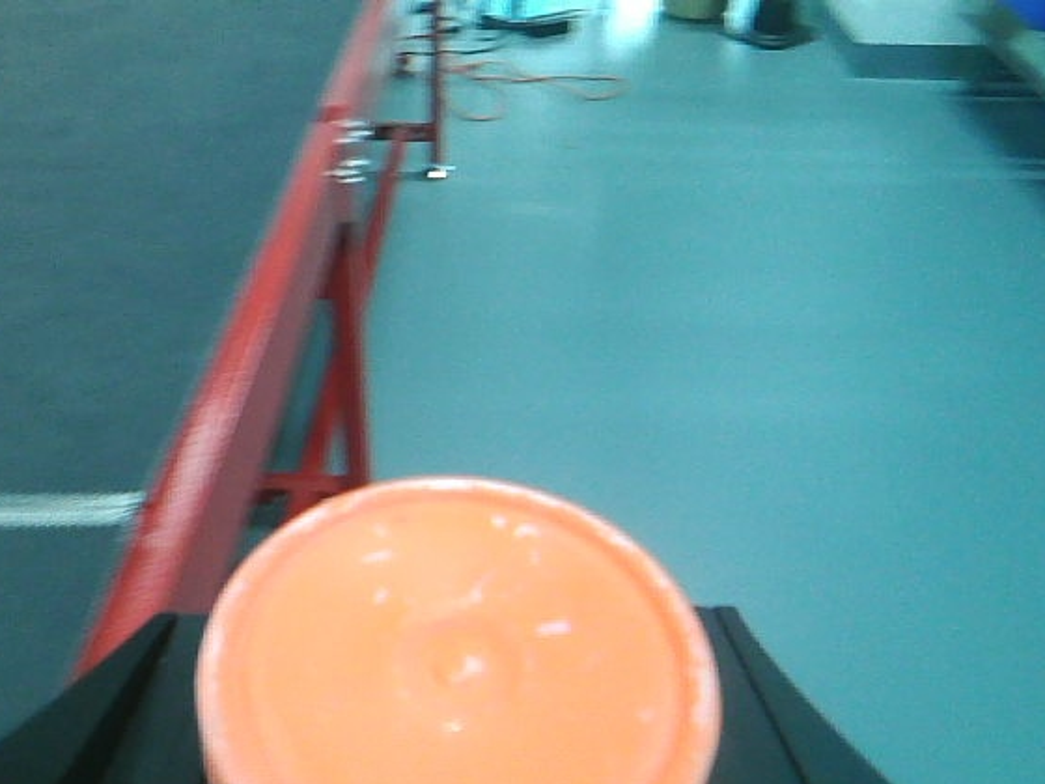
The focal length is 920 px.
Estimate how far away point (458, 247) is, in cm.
226.6
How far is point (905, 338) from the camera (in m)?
1.954
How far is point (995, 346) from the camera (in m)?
1.928
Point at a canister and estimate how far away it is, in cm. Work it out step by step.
Pixel: (456, 682)
Opposite edges: (196, 686), (719, 686)
Span in the image = 719 - 196 = 523 px
Real span ≈ 4.9 cm
Distance = focal length * real span / span in the image = 920 * 4.9 / 523 = 8.6 cm
